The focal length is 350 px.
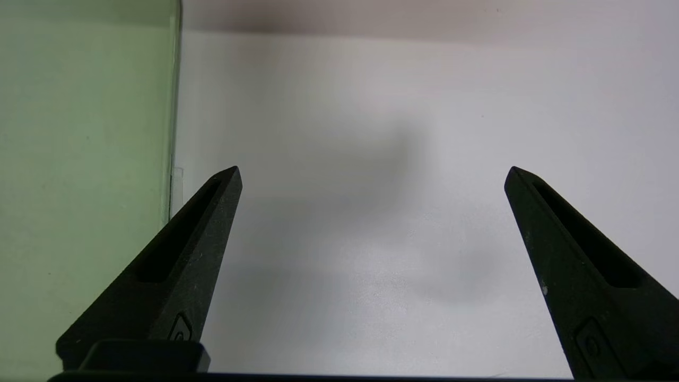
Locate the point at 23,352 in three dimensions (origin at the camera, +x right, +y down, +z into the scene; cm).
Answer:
(-19.3, 9.6, 20.7)

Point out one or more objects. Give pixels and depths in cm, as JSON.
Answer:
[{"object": "light green tray", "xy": [79, 158], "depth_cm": 21.0}]

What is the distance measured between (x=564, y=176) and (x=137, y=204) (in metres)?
0.267

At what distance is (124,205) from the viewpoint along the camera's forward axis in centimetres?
21.0

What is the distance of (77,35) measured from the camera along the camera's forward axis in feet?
0.693

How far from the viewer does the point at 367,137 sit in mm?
215

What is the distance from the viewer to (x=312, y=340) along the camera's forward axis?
212 mm

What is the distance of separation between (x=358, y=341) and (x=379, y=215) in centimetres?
7.9

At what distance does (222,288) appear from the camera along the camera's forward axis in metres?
0.212

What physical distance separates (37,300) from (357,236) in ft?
0.652

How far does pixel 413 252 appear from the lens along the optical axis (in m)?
0.214

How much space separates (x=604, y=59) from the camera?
8.59 inches

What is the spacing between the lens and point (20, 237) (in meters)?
0.208

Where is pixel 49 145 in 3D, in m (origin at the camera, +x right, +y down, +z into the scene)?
(-0.180, -0.030, 0.210)

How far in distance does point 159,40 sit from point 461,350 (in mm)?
268
